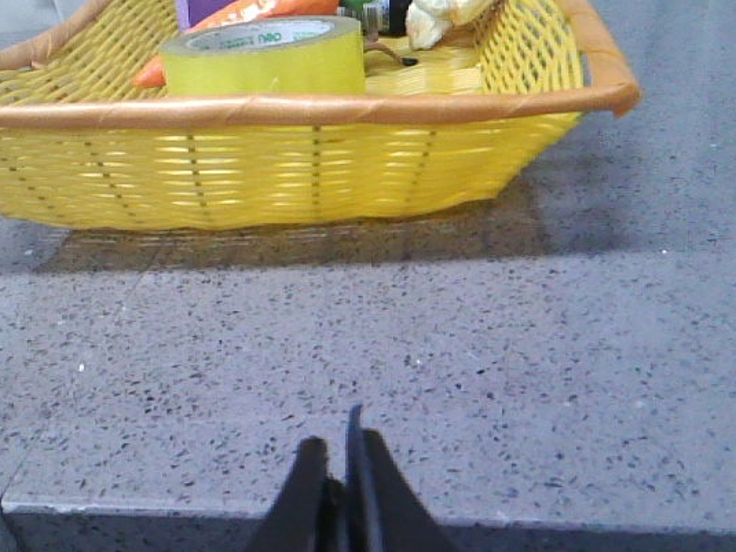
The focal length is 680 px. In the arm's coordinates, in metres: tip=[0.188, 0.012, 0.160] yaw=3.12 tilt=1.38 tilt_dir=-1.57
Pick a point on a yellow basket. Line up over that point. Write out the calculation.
Yellow basket: at (240, 160)
Where the gripper would land: below the picture
Gap right in the picture ≈ -0.039 m
Gap up in the picture ≈ 0.163 m
Picture right, in the arm's axes = (cos(yaw), sin(yaw)) = (cos(3.12), sin(3.12)) = (-1.000, 0.022)
Picture up, in the arm's axes = (-sin(yaw), cos(yaw)) = (-0.022, -1.000)
Move = gap right · picture right + gap up · picture up = -0.039 · (-1.000, 0.022) + 0.163 · (-0.022, -1.000) = (0.035, -0.164) m
New position = tip + move = (0.188, 0.012) + (0.035, -0.164) = (0.223, -0.152) m
Length of the move = √(0.035² + (-0.164)²) = 0.168 m
Already lined up (within 0.02 m)? 0.168 ≥ 0.02, so no
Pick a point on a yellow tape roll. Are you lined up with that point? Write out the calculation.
Yellow tape roll: at (266, 57)
Where the gripper would land: below the picture
Gap right in the picture ≈ -0.034 m
Gap up in the picture ≈ 0.256 m
Picture right, in the arm's axes = (cos(yaw), sin(yaw)) = (cos(3.12), sin(3.12)) = (-1.000, 0.022)
Picture up, in the arm's axes = (-sin(yaw), cos(yaw)) = (-0.022, -1.000)
Move = gap right · picture right + gap up · picture up = -0.034 · (-1.000, 0.022) + 0.256 · (-0.022, -1.000) = (0.028, -0.257) m
New position = tip + move = (0.188, 0.012) + (0.028, -0.257) = (0.216, -0.245) m
Length of the move = √(0.028² + (-0.257)²) = 0.259 m
Lined up (within 0.02 m)? 0.259 ≥ 0.02, so no
